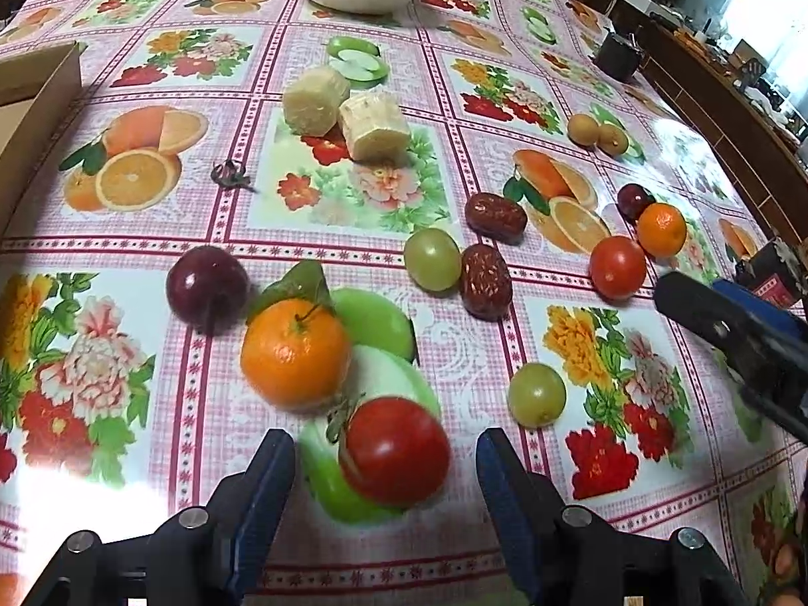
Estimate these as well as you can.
If the robot picked up the green grape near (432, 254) and carried it to the red tomato near (395, 446), would that object end up farther from the camera or closer to it than where it started?
Closer.
what move in the camera's directions, left/right, up/down and forward/back, gets the red tomato near (395, 446) to where the green leaf near (306, 281) is? In cm, please. A rough figure will do.
Left 3 cm, up 5 cm, forward 2 cm.
For reaching the red tomato near (395, 446), does the green grape go up or down in the picture?
Down.
Which horizontal direction in the frame leads the green grape to the green leaf?
Left.
Is the width of the green grape smaller than 1 cm? Reply YES or NO.
NO.
